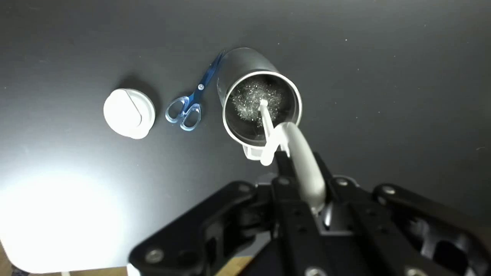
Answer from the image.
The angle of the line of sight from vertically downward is 24 degrees.
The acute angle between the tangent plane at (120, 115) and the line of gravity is 87 degrees.
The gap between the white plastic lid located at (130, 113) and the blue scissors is 2.1cm.
